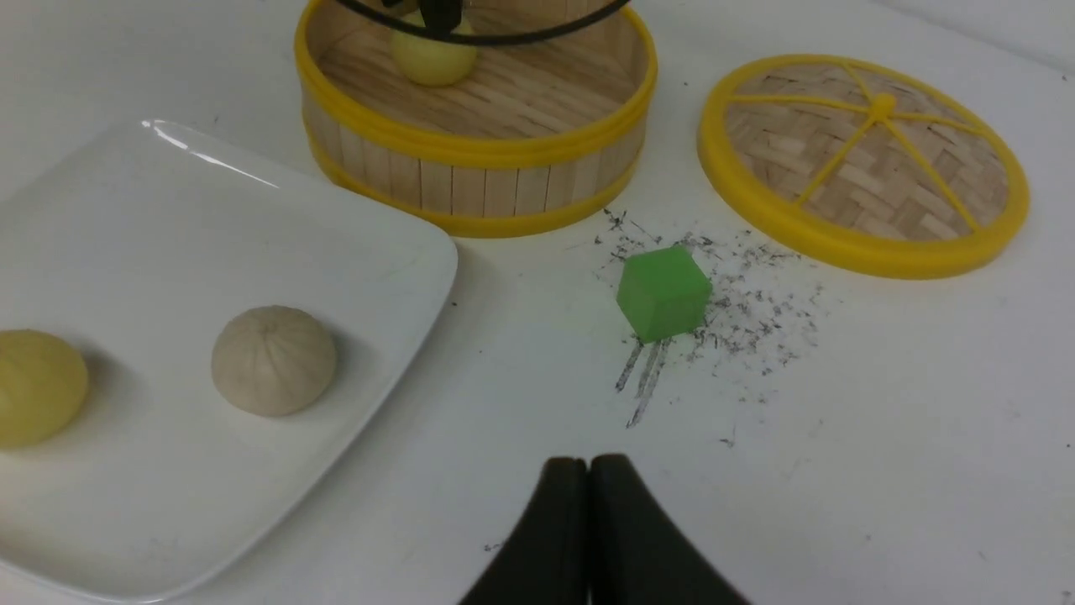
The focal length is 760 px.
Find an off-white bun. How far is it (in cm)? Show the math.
Location: (274, 349)
Endpoints: (214, 346), (332, 375)
Apparent size = sqrt((332 - 214)^2 + (375 - 346)^2) = 122 px
Physical size ≈ 5.1 cm
Depth = focal length * physical size / apparent size = 760 * 5.1 / 122 = 31.8 cm
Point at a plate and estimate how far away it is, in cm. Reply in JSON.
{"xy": [170, 234], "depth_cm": 41.9}
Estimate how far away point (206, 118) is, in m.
0.50
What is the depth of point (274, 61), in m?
0.55
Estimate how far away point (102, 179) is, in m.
0.44
